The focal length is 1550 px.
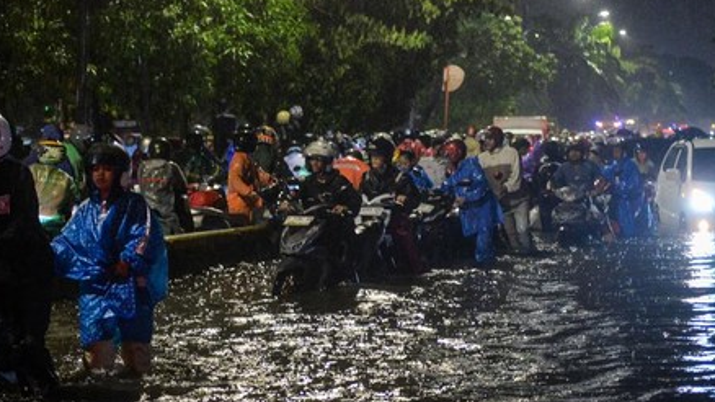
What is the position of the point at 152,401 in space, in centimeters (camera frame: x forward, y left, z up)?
(903, 119, -117)

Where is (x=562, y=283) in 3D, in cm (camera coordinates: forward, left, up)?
(1696, -223, -90)

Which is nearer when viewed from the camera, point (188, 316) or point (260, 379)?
point (260, 379)

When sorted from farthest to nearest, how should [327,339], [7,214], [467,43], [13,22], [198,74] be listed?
[467,43] → [198,74] → [13,22] → [327,339] → [7,214]

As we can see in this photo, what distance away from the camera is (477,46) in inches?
2883

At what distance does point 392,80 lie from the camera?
4123 cm

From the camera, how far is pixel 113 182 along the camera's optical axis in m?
9.66

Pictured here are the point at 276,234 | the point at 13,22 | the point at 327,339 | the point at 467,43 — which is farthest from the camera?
the point at 467,43

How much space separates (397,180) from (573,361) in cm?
728

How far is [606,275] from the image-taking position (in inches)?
709

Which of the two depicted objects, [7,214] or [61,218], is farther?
[61,218]

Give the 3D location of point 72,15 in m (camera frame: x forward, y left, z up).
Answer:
(25.47, 4.70, 3.06)

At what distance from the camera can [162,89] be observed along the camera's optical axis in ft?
94.8

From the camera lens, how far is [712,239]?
2323 centimetres

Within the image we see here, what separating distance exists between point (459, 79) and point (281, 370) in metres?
28.7

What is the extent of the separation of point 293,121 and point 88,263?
2519 cm

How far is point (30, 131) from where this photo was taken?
3274cm

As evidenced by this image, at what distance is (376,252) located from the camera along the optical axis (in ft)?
57.1

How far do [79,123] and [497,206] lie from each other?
592 cm

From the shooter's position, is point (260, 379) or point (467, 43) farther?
point (467, 43)

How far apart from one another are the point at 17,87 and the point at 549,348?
52.3 ft

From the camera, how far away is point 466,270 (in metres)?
18.8

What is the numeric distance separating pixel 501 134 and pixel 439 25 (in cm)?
1816
